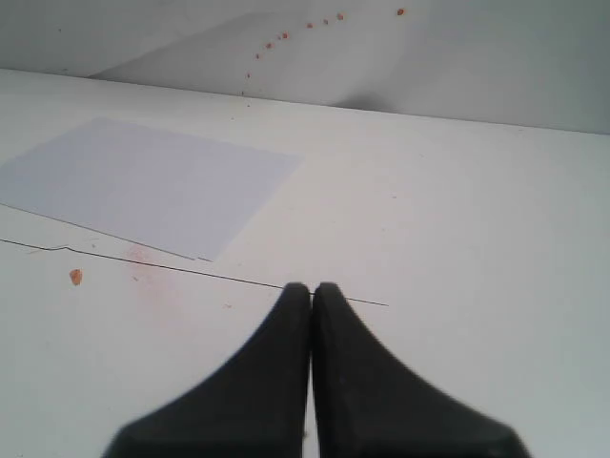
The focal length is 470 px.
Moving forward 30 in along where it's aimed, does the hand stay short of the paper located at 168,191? no
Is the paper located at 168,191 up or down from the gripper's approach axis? down
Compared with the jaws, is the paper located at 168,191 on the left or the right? left
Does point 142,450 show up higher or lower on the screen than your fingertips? lower
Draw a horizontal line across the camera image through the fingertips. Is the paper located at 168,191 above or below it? above
